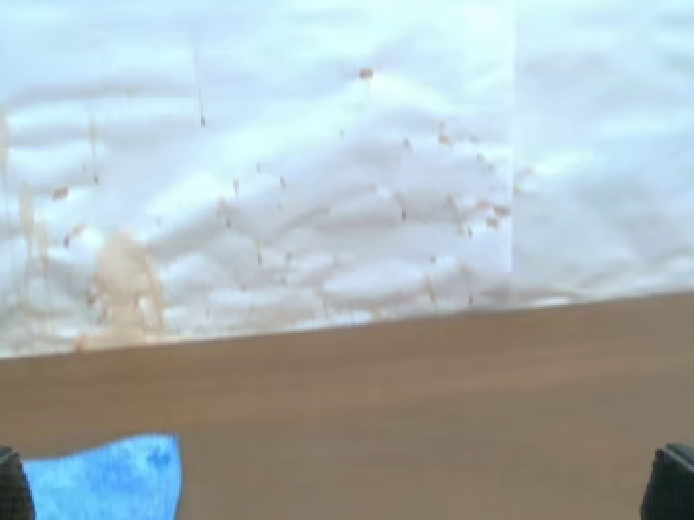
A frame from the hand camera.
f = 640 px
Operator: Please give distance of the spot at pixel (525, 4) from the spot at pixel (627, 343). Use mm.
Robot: Approx. 333 mm.
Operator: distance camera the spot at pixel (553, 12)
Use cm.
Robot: Approx. 61.1 cm.
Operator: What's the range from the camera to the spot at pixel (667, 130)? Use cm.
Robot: Approx. 66.5 cm.
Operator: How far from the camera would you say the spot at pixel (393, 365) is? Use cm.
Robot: Approx. 58.6 cm.
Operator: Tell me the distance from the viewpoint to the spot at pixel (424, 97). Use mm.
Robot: Approx. 615 mm.
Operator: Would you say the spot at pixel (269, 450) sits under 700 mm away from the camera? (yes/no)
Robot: Yes.
